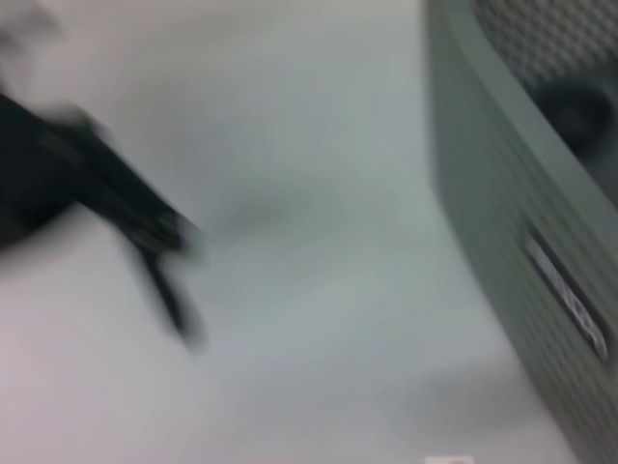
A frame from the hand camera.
So how far away from us is the spot at <258, 147> in this picture?
roughly 40.1 centimeters
For the spot at <182, 206> and the spot at <164, 76>, whose distance to the camera is larger?
the spot at <164, 76>
Checking: how far is the spot at <433, 116> from my camera right now?
roughly 28.7 centimeters
